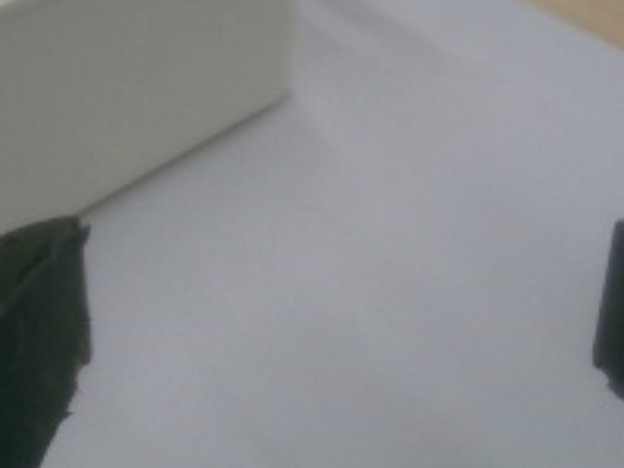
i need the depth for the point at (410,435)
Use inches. Roughly 8.1 inches.
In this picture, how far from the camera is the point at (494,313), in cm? Looks like 23.2 centimetres.
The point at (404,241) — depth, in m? Somewhere near 0.250 metres.
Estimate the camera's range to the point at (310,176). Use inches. That's 10.7 inches.
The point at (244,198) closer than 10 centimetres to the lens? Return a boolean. False
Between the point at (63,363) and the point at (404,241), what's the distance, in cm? About 17.8 centimetres, straight-line.
